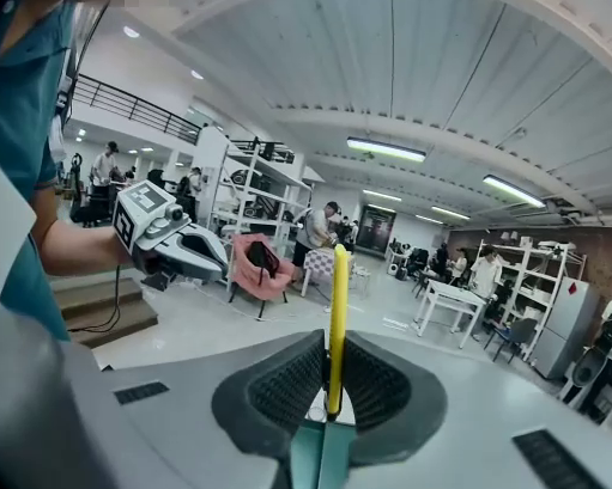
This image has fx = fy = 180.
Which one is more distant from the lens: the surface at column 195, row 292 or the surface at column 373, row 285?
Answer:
The surface at column 373, row 285
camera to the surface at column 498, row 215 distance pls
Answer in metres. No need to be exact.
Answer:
3.5 m
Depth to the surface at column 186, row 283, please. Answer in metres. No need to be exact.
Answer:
2.5 m
